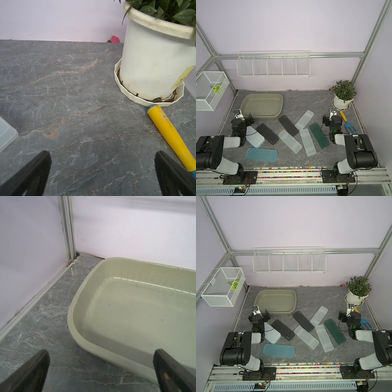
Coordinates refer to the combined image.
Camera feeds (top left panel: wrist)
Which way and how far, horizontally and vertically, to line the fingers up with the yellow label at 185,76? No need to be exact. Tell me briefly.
Jog 6 inches right and 1 inch up.
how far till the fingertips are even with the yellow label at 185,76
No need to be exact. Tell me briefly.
5 inches ahead.
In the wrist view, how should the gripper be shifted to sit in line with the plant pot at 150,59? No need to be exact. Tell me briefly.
That's 3 inches right and 2 inches up.
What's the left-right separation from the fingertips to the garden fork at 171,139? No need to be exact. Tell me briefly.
4 inches right.
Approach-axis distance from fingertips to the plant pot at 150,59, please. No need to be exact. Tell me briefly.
About 5 inches, forward only.
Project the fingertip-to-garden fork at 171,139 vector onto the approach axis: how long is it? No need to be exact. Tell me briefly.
Still 3 inches.
